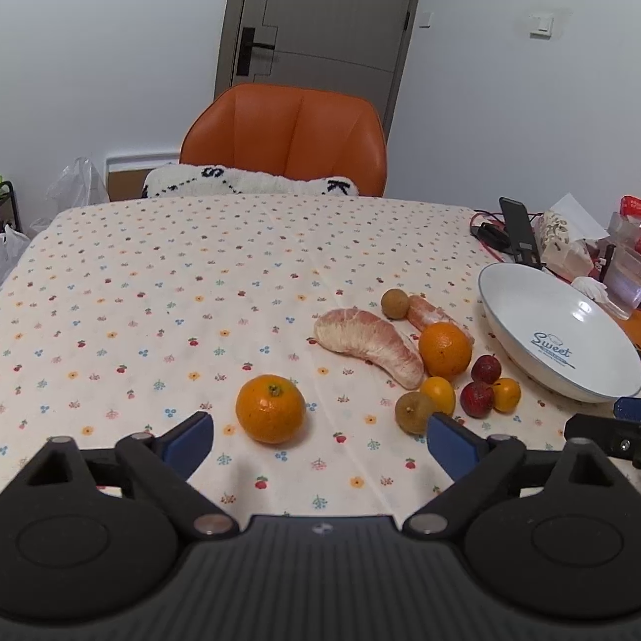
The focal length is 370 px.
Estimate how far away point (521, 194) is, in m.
1.023
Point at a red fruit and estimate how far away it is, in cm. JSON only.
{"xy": [477, 399], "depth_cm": 23.6}
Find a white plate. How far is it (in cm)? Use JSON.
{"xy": [551, 330], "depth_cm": 34.3}
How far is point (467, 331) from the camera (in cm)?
32.4
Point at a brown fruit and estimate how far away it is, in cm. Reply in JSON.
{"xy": [413, 408], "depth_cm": 21.5}
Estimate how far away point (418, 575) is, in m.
0.046
